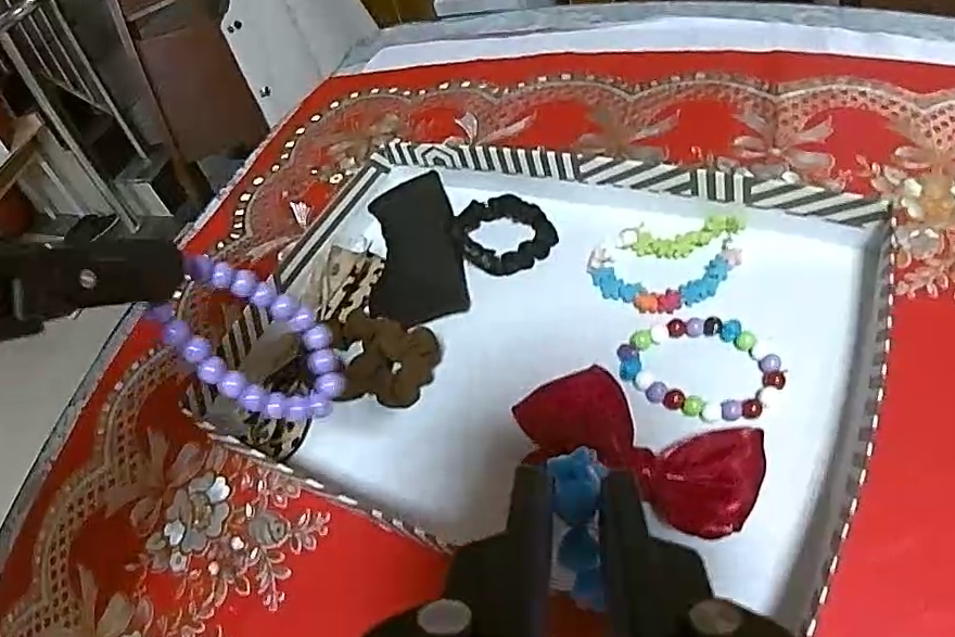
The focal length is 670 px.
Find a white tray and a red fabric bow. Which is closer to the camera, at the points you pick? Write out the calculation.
White tray: pixel (433, 467), depth ≈ 30.8 cm
Red fabric bow: pixel (704, 482), depth ≈ 26.0 cm
Comparison: 26.0 < 30.8
Answer: red fabric bow
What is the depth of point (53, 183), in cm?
214.0
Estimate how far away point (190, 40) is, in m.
0.94
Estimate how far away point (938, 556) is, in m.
0.23
